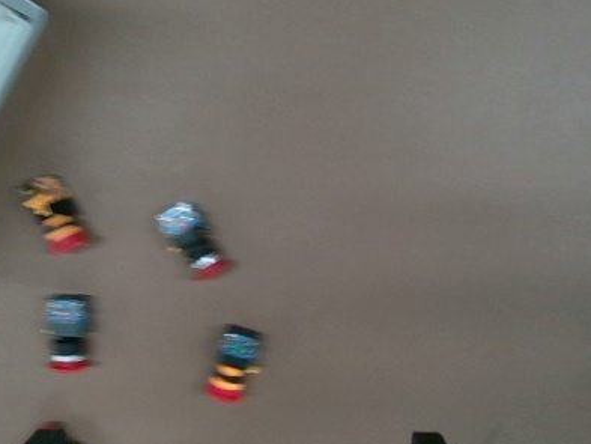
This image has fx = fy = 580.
The scene depth at the spot at pixel (x=185, y=396) is 62.5 centimeters.
The camera sees the spot at pixel (x=540, y=361) at a depth of 64.1 centimeters.
As far as I can tell, the spot at pixel (x=539, y=17) is 59.3 centimeters from the camera.
From the spot at pixel (x=539, y=17) to the spot at pixel (x=472, y=330) it is 32.7 centimeters.
Looking through the camera, the spot at pixel (x=15, y=185) is about 58.6 centimeters away.
As far as I can tell, the spot at pixel (x=81, y=381) is 61.7 centimeters from the camera.
The distance from the camera to the spot at pixel (x=472, y=330) is 63.2 centimeters.
